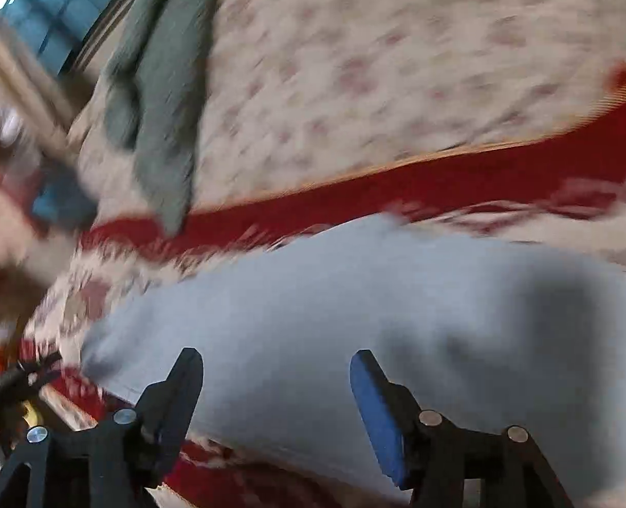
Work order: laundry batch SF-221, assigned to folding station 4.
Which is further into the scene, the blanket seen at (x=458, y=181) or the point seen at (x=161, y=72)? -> the point seen at (x=161, y=72)
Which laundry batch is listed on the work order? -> The work order lists laundry batch SF-221.
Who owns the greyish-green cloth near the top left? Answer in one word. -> Unknown
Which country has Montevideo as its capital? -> Uruguay
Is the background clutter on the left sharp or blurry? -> It's blurry.
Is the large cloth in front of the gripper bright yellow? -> No, it's light blue.
